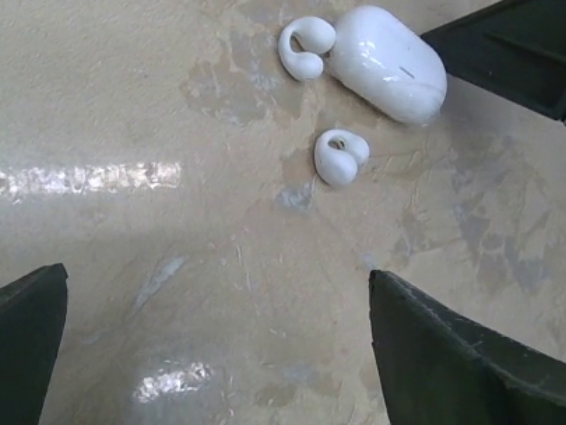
- the spot at pixel <255, 126> observed depth: 218 mm
- farther object (the spot at pixel <382, 21> | the spot at pixel <77, 301>): the spot at pixel <382, 21>
- direct distance the spot at pixel <77, 301>–the spot at pixel <456, 278>: 193 mm
- farther from lens, the spot at pixel <262, 375> or the spot at pixel <85, 404>: the spot at pixel <262, 375>
- camera-to-spot at pixel <542, 92> distance: 246 mm
